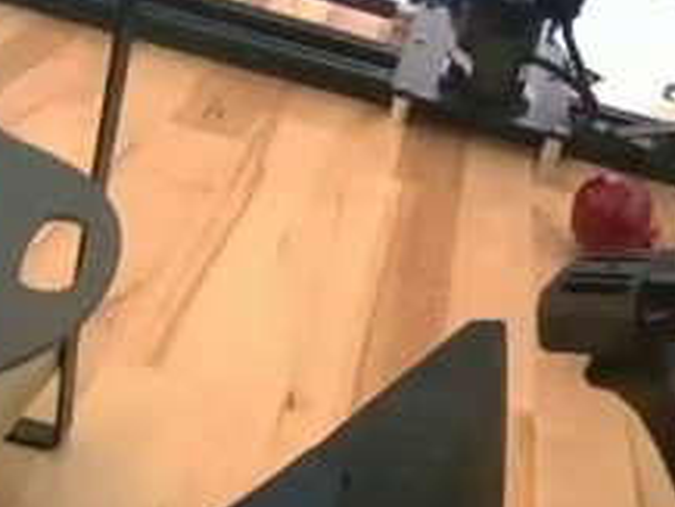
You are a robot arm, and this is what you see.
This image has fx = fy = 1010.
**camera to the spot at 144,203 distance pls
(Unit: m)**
0.530 m

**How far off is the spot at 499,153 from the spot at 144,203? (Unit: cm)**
24.9 cm

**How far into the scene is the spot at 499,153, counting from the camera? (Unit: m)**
0.671 m

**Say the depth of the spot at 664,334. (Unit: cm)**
31.8 cm

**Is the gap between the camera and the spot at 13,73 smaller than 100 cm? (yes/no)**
yes

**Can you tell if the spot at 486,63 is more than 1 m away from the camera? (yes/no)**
no

